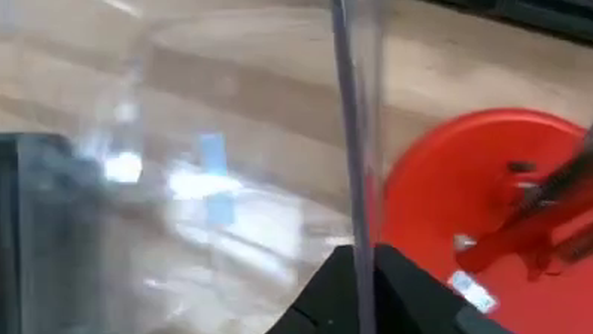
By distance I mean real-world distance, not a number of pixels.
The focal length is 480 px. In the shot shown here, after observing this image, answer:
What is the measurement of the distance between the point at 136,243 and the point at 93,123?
3.24 inches

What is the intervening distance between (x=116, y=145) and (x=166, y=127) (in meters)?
0.034

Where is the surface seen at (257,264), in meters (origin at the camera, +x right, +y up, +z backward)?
(-0.023, -0.059, -0.287)

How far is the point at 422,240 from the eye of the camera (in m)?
0.263

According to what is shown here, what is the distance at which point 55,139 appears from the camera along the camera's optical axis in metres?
0.312

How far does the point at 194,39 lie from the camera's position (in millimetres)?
302

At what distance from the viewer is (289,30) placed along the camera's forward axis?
291 millimetres

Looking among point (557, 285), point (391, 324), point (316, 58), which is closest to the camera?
point (391, 324)

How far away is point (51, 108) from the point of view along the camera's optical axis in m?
0.318

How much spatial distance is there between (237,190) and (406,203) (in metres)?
0.100

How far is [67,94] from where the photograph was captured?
31.7cm

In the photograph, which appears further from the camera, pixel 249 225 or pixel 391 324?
pixel 249 225

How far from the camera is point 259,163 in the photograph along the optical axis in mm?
290

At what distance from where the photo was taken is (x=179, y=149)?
29.9 centimetres

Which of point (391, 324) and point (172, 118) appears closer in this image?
point (391, 324)

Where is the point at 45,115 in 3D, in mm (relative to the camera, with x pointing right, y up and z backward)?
(-163, 33, -319)

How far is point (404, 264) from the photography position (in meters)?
0.090

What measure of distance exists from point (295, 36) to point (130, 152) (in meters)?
0.125

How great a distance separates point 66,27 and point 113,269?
0.160 metres

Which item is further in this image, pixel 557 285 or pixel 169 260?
pixel 169 260

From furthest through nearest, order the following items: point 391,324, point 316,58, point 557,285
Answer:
point 316,58, point 557,285, point 391,324

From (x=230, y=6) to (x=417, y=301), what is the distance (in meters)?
0.262

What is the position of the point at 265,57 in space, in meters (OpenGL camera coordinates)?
(-0.018, 0.066, -0.293)
